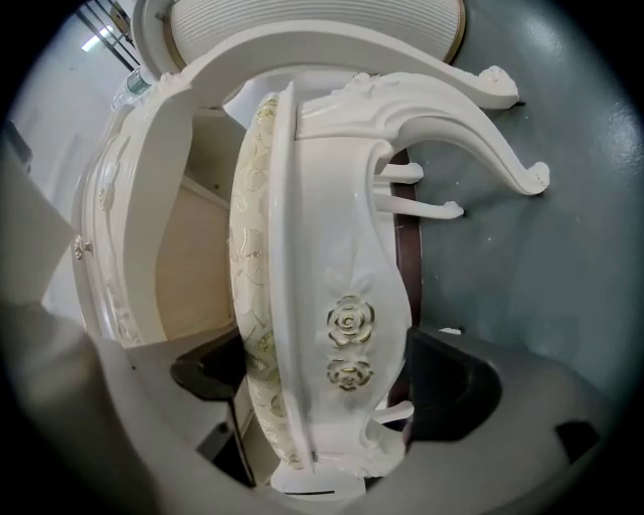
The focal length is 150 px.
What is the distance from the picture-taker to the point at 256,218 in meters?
0.073

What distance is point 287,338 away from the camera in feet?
0.232

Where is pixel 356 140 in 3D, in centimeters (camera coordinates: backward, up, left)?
(-7.9, 7.1, -1.9)

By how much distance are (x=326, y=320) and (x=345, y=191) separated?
71 millimetres

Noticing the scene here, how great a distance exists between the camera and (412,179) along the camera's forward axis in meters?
0.440

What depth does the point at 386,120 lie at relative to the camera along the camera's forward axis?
0.255 ft

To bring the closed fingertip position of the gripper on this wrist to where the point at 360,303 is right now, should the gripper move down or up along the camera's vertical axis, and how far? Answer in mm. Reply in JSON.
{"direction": "up", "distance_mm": 28}

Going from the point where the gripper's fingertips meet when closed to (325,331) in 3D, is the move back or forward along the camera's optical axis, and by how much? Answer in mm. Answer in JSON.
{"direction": "back", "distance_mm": 29}

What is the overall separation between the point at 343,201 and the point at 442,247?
457 mm

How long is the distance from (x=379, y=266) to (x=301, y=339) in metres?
0.059

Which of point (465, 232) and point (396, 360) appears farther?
point (465, 232)

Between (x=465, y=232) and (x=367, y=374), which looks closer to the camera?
(x=367, y=374)

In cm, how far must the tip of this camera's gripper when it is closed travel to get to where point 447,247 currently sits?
45.5

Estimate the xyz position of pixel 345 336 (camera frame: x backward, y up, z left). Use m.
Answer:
(-0.076, -0.043, -0.011)

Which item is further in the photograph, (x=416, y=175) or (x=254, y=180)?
(x=416, y=175)

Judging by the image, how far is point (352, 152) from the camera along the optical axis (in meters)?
0.079

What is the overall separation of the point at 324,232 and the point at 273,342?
0.065 meters

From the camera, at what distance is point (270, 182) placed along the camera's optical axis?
0.071 meters

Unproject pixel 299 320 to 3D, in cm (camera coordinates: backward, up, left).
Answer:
(-7.7, -3.4, 1.4)

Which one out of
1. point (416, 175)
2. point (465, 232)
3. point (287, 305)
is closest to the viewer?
point (287, 305)

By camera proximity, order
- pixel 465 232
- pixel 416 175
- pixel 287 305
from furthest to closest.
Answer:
pixel 416 175
pixel 465 232
pixel 287 305

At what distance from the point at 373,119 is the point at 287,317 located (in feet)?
0.423

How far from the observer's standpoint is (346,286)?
0.080m

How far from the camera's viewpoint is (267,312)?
75mm

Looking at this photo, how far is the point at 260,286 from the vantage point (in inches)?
2.90

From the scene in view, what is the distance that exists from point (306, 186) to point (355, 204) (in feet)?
0.093

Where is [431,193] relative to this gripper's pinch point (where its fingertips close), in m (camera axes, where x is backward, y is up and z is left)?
(-0.314, 0.259, -0.353)
